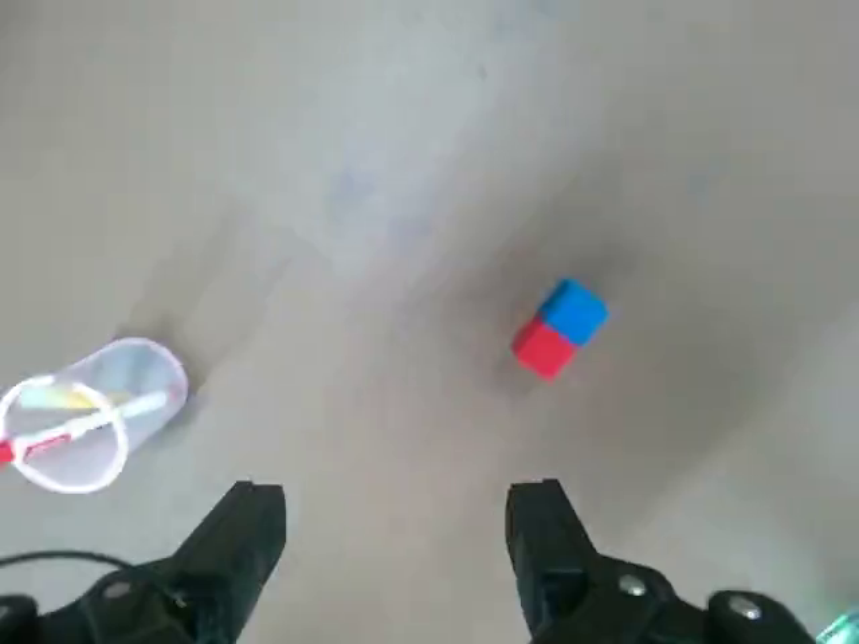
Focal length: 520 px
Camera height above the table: 41.5 cm
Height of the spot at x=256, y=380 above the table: 0.0 cm
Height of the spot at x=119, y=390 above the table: 7.8 cm
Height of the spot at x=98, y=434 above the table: 6.6 cm
